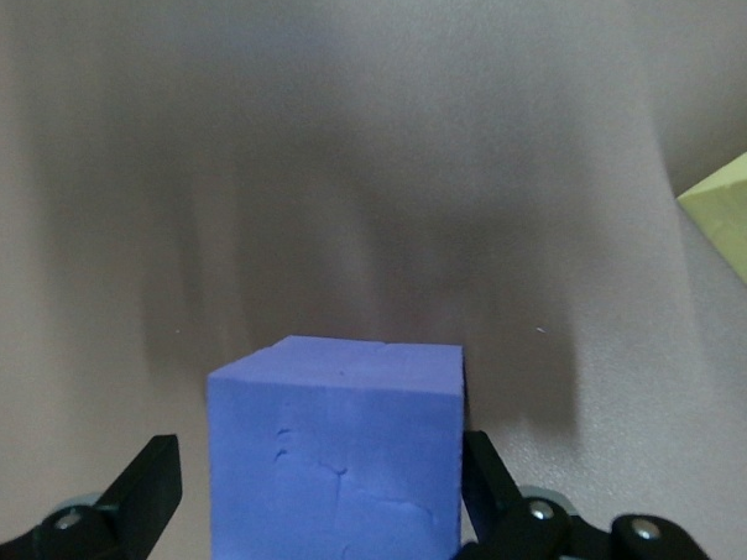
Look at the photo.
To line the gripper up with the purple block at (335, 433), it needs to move 6 mm right.
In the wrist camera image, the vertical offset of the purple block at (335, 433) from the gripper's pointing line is 29 mm up.
